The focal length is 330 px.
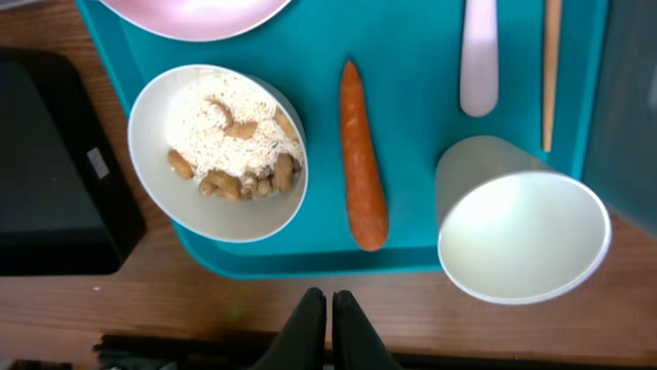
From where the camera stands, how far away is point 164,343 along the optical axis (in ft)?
1.284

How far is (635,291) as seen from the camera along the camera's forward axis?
26.4 cm

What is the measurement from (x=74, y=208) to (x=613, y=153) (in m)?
0.423

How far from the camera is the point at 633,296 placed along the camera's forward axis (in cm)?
26.6

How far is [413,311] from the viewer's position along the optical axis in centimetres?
31.0

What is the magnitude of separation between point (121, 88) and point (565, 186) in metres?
0.279

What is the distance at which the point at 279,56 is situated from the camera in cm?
22.1

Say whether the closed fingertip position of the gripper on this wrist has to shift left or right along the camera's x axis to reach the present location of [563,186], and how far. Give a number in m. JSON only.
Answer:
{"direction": "right", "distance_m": 0.113}

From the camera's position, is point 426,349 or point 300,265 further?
point 426,349

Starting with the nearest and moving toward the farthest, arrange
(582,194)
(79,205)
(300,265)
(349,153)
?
1. (582,194)
2. (349,153)
3. (300,265)
4. (79,205)

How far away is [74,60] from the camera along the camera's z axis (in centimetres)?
24.8

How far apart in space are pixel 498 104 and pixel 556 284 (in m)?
0.112

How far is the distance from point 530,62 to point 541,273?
12.4cm

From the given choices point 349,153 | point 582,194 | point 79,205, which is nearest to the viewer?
point 582,194

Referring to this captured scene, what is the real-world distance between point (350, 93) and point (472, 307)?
0.221 meters

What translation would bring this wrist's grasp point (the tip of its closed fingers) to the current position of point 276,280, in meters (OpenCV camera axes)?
(-0.049, 0.056, 0.222)

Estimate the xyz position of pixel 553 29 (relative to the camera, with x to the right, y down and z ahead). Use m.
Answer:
(0.127, -0.089, 0.187)

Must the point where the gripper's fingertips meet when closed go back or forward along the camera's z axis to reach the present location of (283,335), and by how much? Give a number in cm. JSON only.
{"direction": "back", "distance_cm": 2.9}

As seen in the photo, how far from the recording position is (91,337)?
409mm

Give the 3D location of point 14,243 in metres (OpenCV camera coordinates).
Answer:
(-0.334, 0.060, 0.350)

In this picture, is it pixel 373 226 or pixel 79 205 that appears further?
pixel 79 205

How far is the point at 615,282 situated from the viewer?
0.863ft

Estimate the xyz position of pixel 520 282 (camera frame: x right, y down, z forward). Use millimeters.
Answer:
(105, 53, 182)

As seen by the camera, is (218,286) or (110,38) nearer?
(110,38)

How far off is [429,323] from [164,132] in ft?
0.919

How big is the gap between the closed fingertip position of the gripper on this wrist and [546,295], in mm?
141

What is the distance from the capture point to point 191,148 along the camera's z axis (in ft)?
0.775
